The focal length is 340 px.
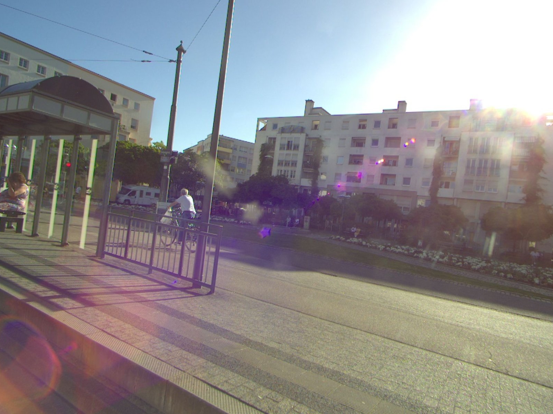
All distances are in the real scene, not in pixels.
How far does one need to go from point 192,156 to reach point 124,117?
2394cm

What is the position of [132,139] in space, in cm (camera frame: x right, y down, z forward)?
(-2412, -1089, 5909)

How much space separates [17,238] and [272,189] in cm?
3232

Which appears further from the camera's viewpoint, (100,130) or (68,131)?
(68,131)

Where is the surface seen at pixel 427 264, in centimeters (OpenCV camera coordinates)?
(658, 240, 1448)

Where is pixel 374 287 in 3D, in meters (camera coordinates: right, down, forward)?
(2.47, 1.95, 8.44)

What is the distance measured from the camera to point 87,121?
19.9ft

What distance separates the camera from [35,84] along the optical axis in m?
5.63

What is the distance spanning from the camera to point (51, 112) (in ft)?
18.4

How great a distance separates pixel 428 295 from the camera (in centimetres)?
835

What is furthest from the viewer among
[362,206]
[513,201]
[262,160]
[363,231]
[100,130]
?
[262,160]

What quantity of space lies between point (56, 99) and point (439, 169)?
49.9 m

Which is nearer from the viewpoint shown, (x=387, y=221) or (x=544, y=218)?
(x=544, y=218)

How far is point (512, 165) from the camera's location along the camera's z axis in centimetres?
4444

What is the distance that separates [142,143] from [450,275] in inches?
2293

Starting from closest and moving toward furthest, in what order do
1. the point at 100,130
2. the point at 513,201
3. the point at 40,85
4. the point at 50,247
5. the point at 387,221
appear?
the point at 40,85 → the point at 100,130 → the point at 50,247 → the point at 513,201 → the point at 387,221

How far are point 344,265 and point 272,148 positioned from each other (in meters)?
54.2

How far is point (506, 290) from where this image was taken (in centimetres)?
978

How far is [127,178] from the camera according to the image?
150 feet

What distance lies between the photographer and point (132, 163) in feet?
155

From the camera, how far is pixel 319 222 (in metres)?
44.0

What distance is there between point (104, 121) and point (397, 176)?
49837mm

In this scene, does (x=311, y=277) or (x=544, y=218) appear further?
(x=544, y=218)
